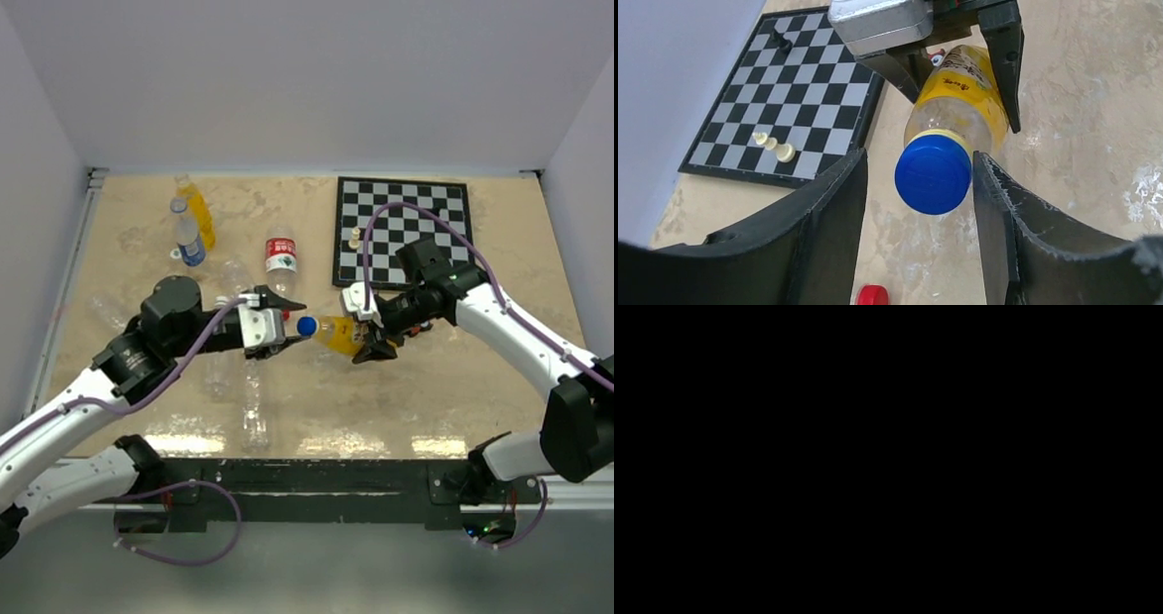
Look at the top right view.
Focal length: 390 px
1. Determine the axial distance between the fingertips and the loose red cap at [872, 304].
0.6 inches.
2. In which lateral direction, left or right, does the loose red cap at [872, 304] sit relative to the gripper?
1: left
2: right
1
